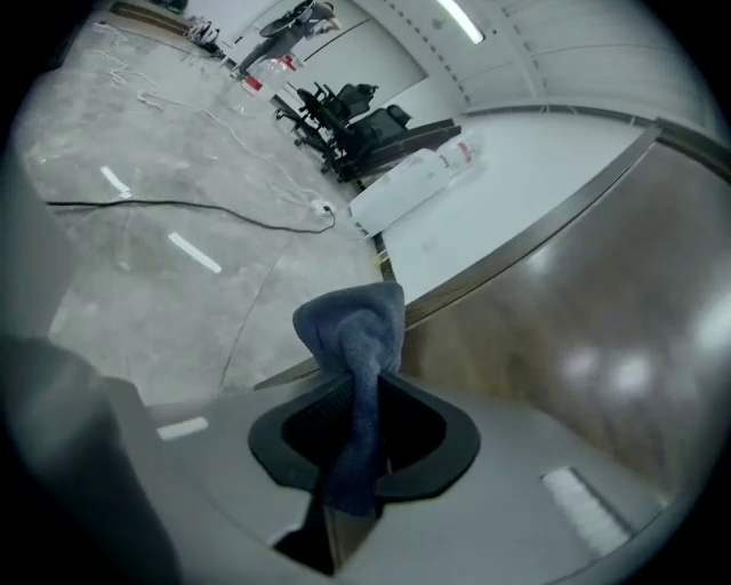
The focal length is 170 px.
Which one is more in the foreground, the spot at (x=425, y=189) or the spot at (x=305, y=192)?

The spot at (x=305, y=192)

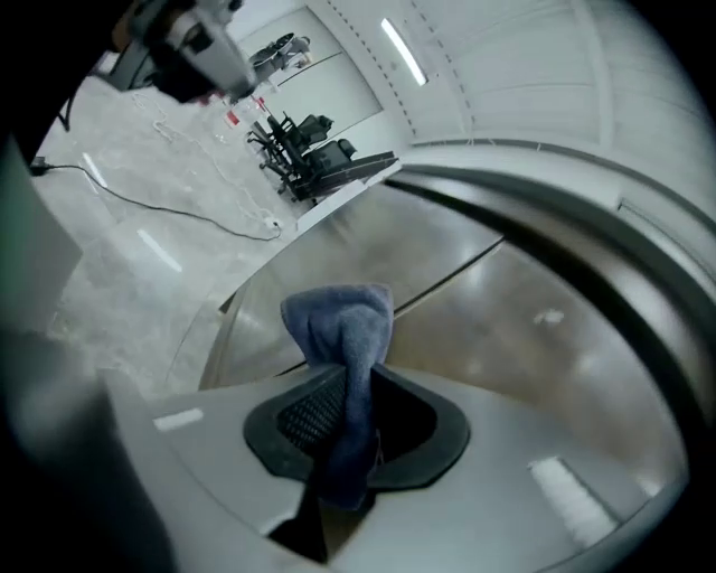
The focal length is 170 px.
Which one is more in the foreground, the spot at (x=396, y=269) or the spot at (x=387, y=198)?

The spot at (x=396, y=269)

